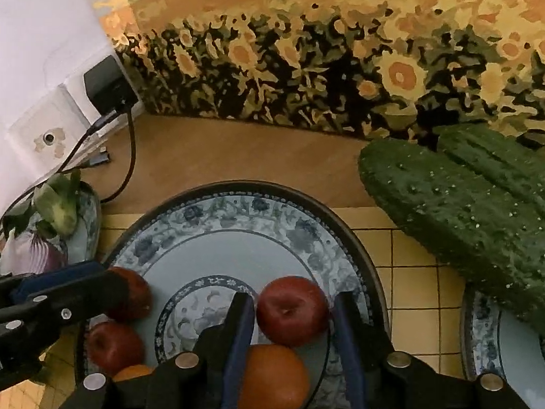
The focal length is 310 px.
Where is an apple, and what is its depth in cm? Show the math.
Location: (291, 309)
Endpoints: (292, 276), (292, 347)
Size in the image = 347 - 276 = 71 px
True size ≈ 2.9 cm
Distance = focal length * true size / size in the image = 310 * 2.9 / 71 = 12.7 cm
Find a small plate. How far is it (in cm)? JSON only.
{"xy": [534, 364], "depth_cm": 10.2}
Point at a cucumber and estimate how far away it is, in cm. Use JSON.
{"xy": [480, 149], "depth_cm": 12.2}
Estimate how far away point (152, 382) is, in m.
0.07
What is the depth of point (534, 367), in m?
0.10
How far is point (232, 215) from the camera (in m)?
0.18
